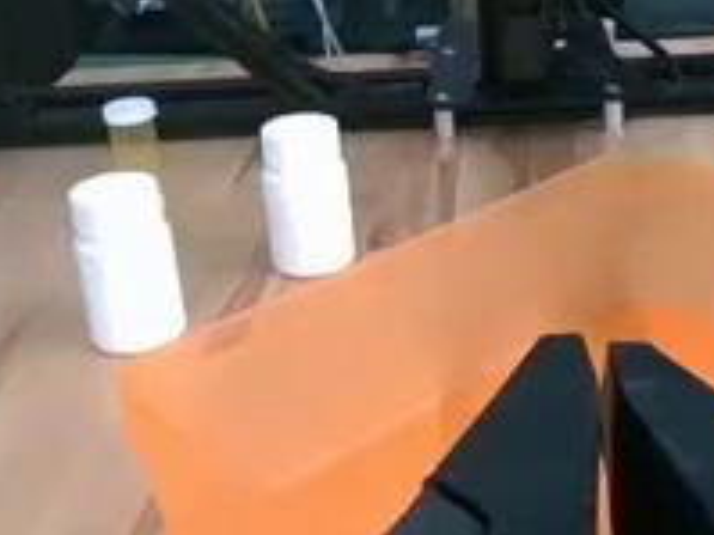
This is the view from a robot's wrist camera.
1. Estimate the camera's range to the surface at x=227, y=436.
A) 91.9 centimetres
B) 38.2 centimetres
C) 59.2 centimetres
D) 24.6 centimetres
B
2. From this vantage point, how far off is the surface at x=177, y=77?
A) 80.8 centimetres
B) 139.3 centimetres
A
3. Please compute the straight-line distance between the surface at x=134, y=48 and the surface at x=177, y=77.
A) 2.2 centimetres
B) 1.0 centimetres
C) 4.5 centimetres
C
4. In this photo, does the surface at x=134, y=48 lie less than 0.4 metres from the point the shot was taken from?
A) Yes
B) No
B
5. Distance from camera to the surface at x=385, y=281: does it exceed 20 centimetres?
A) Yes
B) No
A
